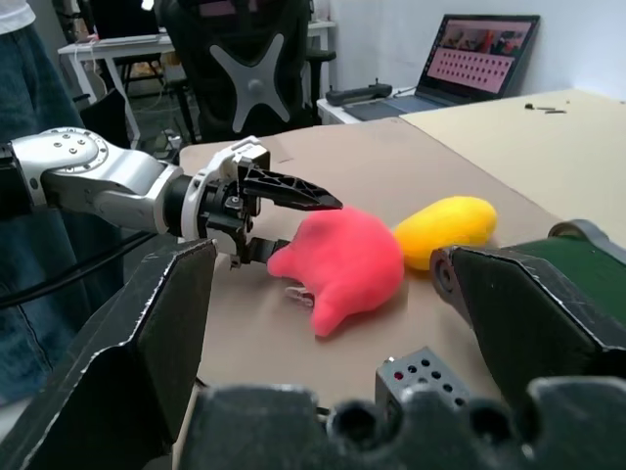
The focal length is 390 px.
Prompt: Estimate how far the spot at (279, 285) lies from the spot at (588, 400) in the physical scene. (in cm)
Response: Just about 30.7 centimeters.

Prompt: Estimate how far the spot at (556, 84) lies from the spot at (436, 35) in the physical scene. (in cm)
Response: Just about 44.3 centimeters.

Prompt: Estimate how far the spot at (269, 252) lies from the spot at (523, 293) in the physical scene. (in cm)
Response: Just about 27.2 centimeters.

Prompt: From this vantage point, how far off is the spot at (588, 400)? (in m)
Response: Looks like 0.049 meters.

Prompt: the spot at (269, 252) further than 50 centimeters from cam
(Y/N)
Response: N

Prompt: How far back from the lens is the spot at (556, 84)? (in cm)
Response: 82.3 centimeters from the camera.

